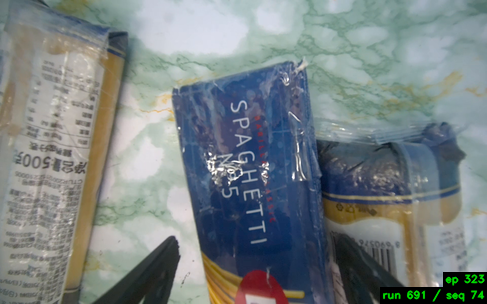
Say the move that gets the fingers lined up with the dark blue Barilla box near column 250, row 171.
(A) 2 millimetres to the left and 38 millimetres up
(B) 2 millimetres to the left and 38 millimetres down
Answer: (A) 2 millimetres to the left and 38 millimetres up
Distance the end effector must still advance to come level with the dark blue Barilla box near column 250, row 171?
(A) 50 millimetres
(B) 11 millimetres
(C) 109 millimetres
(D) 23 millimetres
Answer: (B) 11 millimetres
